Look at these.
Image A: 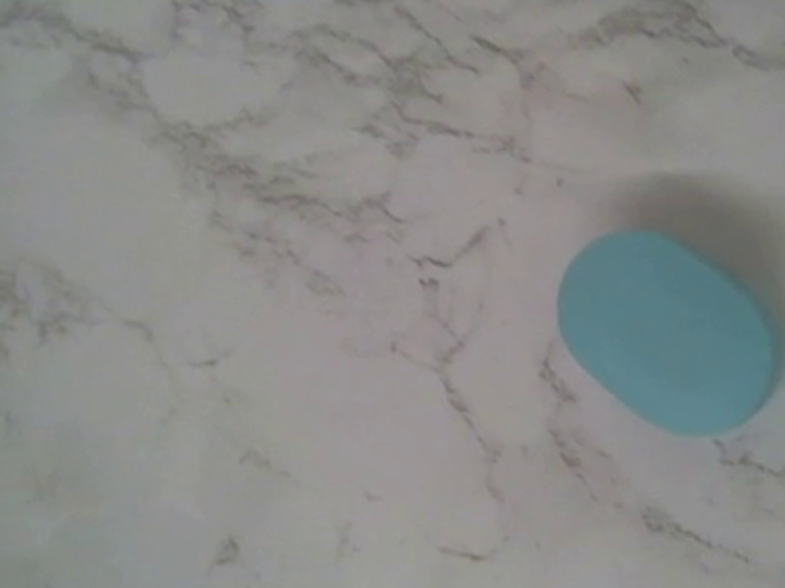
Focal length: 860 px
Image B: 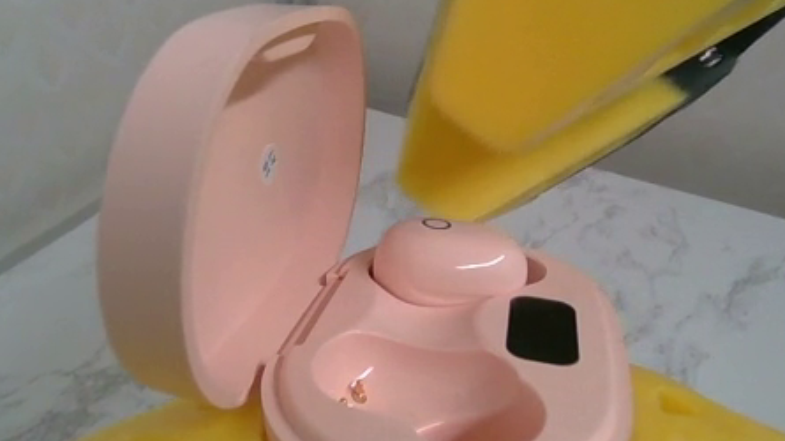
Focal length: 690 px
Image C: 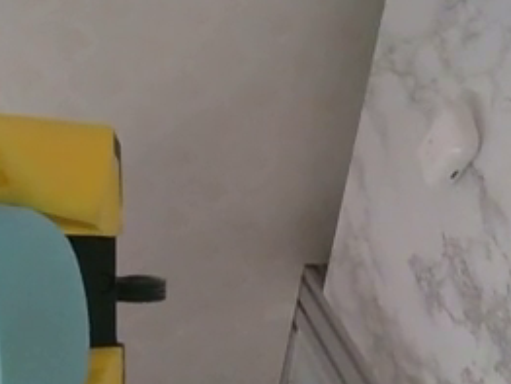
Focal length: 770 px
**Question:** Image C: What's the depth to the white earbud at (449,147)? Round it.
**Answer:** 52 centimeters

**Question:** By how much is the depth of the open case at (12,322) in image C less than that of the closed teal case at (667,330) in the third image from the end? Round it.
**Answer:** 9 centimeters

